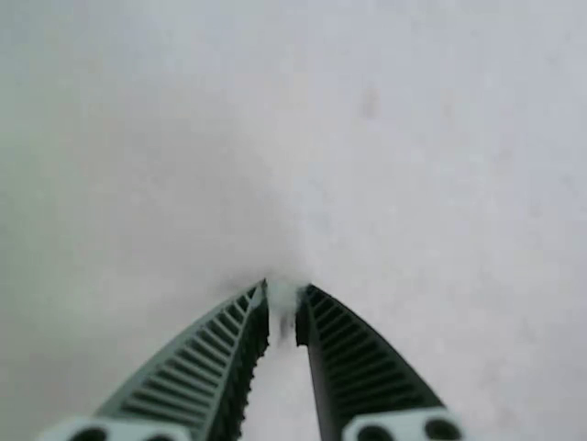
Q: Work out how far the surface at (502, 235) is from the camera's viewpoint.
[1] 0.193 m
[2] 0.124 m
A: [2] 0.124 m
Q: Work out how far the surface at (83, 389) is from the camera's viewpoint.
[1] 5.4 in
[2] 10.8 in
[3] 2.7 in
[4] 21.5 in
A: [1] 5.4 in
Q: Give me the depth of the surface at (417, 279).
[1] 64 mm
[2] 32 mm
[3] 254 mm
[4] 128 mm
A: [4] 128 mm
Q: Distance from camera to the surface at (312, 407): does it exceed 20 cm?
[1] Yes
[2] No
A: [2] No
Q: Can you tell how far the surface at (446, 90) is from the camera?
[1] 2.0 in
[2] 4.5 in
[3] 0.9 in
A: [2] 4.5 in
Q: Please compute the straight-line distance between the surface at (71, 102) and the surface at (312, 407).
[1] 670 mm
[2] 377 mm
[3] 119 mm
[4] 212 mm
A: [3] 119 mm
